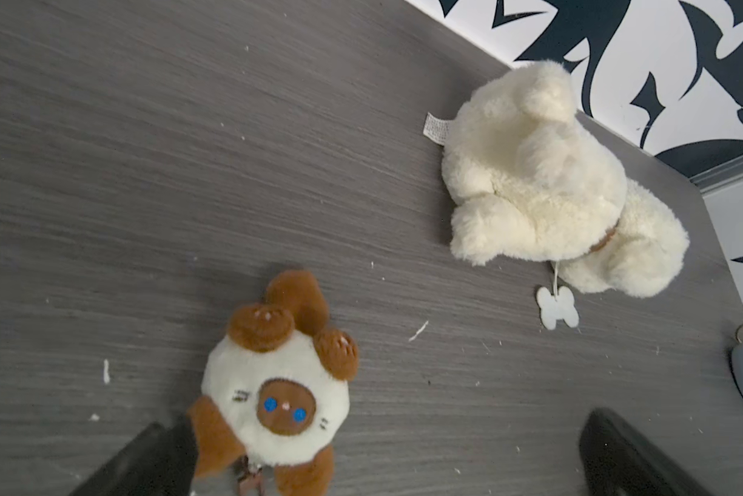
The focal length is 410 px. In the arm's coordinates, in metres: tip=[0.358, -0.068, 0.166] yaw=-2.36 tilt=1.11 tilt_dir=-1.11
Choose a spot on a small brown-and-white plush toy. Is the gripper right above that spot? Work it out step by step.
Small brown-and-white plush toy: pixel (276, 402)
Going straight down, the gripper lands at: (241, 448)
Error right in the image ≈ 0.011 m
Error up in the image ≈ 0.017 m
Image right, in the arm's axes = (cos(yaw), sin(yaw)) = (cos(-2.36), sin(-2.36)) = (-0.710, -0.704)
Image up, in the arm's axes = (-sin(yaw), cos(yaw)) = (0.704, -0.710)
Move = error right * image right + error up * image up = 0.011 * (-0.710, -0.704) + 0.017 * (0.704, -0.710) = (0.004, -0.020) m
Target = tip + move = (0.358, -0.068) + (0.004, -0.020) = (0.362, -0.088) m
Distance to move = sqrt(0.004^2 + (-0.020)^2) = 0.02040 m
Lined up (within 0.02 m)? 0.02040 >= 0.02, so no
